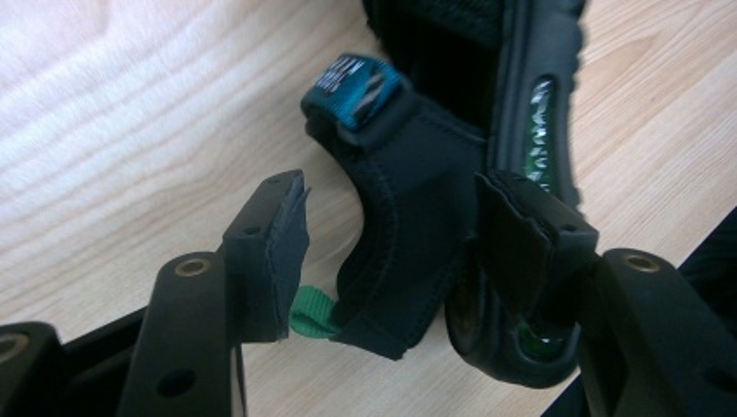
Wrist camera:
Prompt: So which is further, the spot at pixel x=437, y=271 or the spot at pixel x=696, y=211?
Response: spot at pixel x=696, y=211

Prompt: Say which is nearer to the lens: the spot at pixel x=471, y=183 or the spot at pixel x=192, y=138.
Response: spot at pixel x=471, y=183

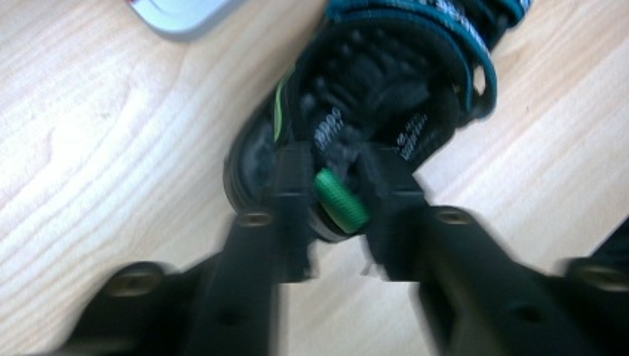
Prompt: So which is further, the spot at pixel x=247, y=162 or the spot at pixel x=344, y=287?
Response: spot at pixel x=344, y=287

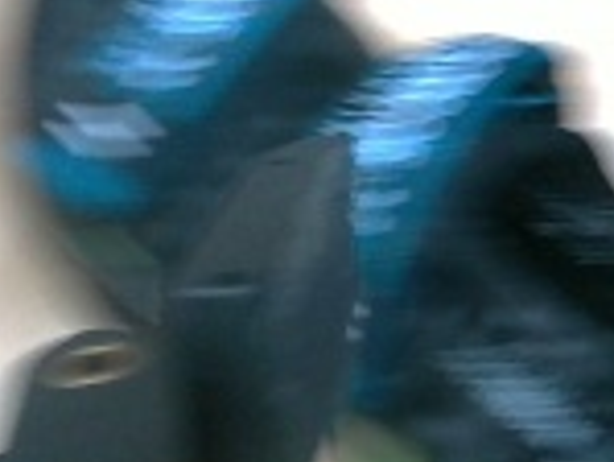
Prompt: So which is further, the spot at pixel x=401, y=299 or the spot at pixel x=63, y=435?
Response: spot at pixel x=401, y=299

